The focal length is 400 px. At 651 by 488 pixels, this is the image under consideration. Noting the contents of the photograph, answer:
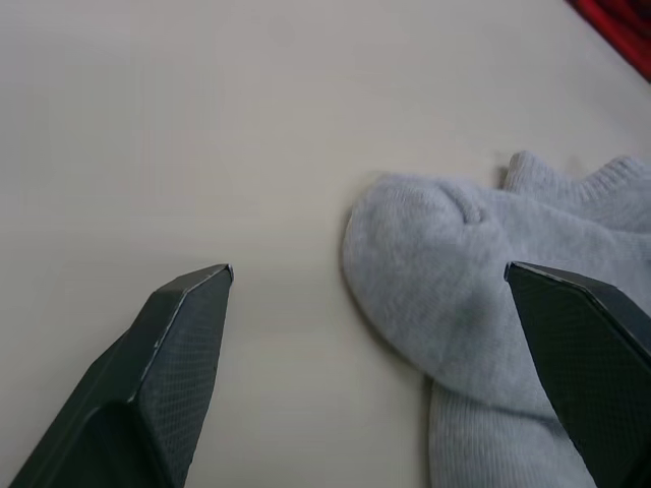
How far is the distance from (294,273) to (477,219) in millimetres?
55

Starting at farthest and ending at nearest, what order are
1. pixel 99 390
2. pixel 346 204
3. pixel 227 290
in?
pixel 346 204 → pixel 227 290 → pixel 99 390

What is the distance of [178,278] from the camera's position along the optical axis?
0.278 ft

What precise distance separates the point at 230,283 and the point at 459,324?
0.193 feet

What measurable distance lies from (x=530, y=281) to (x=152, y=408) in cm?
7.9

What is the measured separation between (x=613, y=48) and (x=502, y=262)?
0.26 m

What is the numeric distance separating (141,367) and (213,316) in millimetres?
27

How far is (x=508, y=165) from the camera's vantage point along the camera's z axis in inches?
6.45

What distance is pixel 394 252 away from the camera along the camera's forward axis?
4.21 inches

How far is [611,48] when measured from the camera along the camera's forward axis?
26.7cm

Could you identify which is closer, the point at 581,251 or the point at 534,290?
the point at 534,290

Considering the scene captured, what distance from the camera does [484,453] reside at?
97 millimetres

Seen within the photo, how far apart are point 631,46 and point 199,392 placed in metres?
0.34

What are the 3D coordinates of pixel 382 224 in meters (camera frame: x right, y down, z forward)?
(0.016, -0.005, 0.111)

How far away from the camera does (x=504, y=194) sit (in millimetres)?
142

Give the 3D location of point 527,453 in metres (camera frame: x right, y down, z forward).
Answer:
(0.050, 0.053, 0.098)

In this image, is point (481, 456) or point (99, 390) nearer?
point (99, 390)

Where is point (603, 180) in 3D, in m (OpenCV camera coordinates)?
(0.121, -0.027, 0.172)

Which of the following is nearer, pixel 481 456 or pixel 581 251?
pixel 481 456

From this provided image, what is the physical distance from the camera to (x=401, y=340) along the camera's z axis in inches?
4.16

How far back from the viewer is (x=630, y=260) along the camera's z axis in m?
0.16

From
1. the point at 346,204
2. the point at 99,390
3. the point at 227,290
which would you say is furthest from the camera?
the point at 346,204

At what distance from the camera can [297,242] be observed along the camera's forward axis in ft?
0.37
